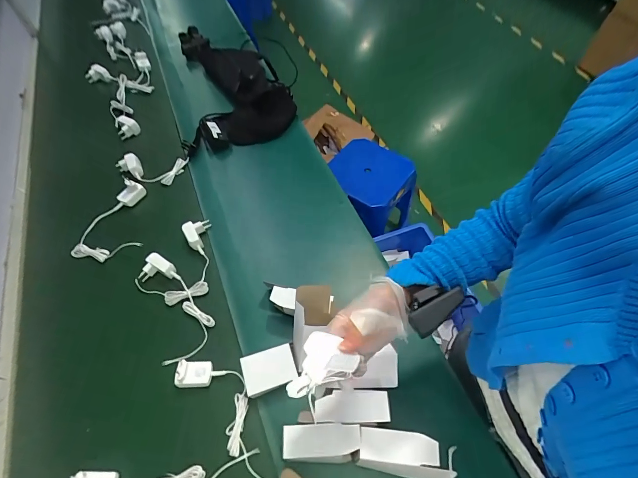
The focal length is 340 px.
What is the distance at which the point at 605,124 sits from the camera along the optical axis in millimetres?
223

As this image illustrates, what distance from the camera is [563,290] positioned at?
9.88 inches

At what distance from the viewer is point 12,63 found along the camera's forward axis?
1088 mm

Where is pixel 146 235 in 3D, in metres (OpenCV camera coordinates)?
(-0.406, -0.007, 0.794)

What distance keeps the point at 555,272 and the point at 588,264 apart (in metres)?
0.027

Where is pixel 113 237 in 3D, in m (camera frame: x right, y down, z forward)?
(-0.482, -0.003, 0.790)

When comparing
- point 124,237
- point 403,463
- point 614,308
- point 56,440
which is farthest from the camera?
point 124,237

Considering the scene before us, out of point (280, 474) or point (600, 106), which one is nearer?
point (600, 106)

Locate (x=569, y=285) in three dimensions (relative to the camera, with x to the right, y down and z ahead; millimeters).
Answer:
(184, 34, 247)

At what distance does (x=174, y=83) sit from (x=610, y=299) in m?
1.333

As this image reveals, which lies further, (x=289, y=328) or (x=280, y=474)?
(x=289, y=328)

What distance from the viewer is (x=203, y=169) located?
0.979 metres

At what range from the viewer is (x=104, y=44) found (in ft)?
4.304

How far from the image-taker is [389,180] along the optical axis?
1260 mm

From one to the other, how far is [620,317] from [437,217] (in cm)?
161.2

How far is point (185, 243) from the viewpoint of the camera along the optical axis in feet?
2.492

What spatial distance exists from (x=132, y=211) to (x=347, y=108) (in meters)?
1.736

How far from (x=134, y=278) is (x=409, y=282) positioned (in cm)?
60.2

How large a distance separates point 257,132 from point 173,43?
72.1cm

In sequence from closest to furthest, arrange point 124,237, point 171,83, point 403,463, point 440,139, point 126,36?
point 403,463 < point 124,237 < point 171,83 < point 126,36 < point 440,139

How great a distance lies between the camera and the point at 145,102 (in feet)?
3.688

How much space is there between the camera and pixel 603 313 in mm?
219

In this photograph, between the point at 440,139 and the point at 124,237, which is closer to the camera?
the point at 124,237
